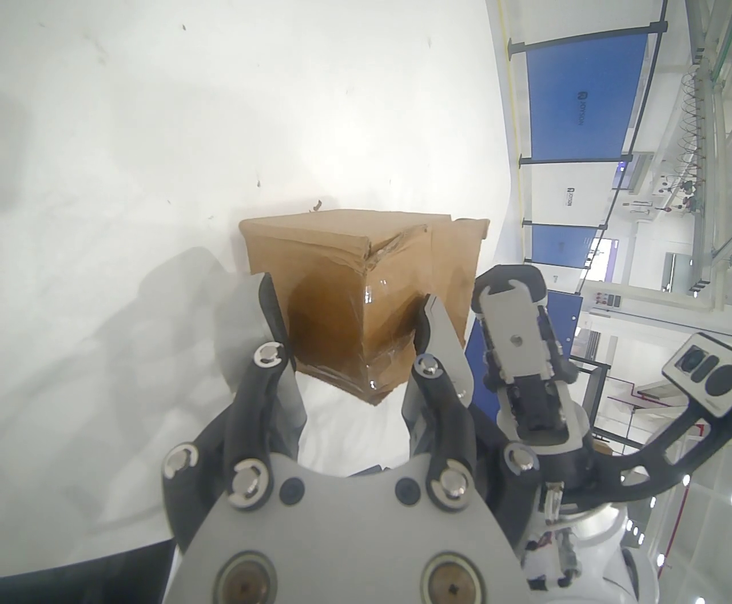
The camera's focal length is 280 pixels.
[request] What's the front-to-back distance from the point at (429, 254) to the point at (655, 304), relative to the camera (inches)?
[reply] 158.3
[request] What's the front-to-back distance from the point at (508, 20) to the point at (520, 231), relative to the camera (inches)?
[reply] 81.1
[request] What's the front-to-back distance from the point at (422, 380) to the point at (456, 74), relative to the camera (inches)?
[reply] 8.2
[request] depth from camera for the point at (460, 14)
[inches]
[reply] 10.7
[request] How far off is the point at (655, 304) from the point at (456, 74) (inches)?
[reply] 242.5
